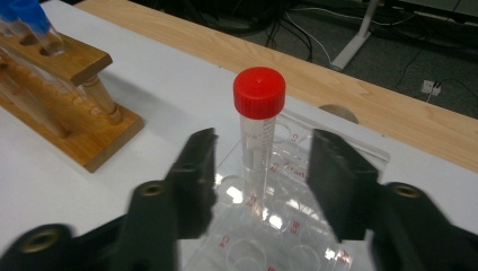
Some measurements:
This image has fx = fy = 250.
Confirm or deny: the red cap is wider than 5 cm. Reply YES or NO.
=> NO.
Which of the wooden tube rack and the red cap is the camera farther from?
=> The wooden tube rack.
